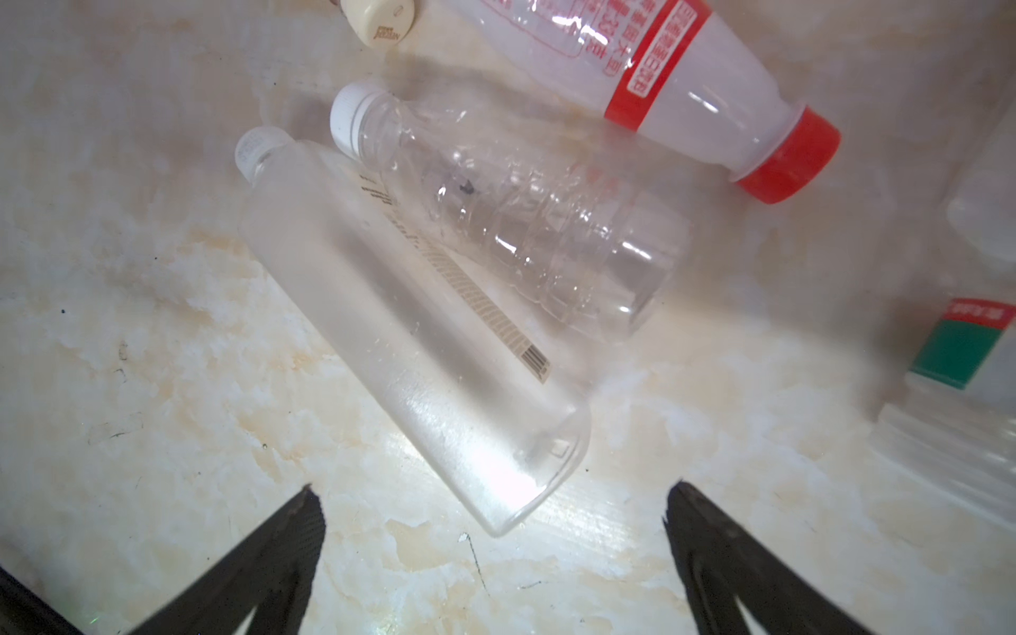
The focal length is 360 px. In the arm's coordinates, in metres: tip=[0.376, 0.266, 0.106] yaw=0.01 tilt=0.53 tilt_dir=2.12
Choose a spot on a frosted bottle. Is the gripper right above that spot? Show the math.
Frosted bottle: at (651, 62)
Going straight down, the gripper lands at: (513, 458)
Gap right in the image: about 0.045 m
Gap up in the image: about 0.127 m
Image right, in the arm's axes = (cos(yaw), sin(yaw)) = (cos(0.01), sin(0.01)) = (1.000, 0.010)
Image up, in the arm's axes = (-sin(yaw), cos(yaw)) = (-0.010, 1.000)
Move = gap right * image right + gap up * image up = 0.045 * (1.000, 0.010) + 0.127 * (-0.010, 1.000) = (0.044, 0.127) m
Target = tip + move = (0.376, 0.266) + (0.044, 0.127) = (0.420, 0.393) m
Length of the move = sqrt(0.044^2 + 0.127^2) = 0.134 m
Lined up (within 0.02 m)? 0.134 >= 0.02, so no
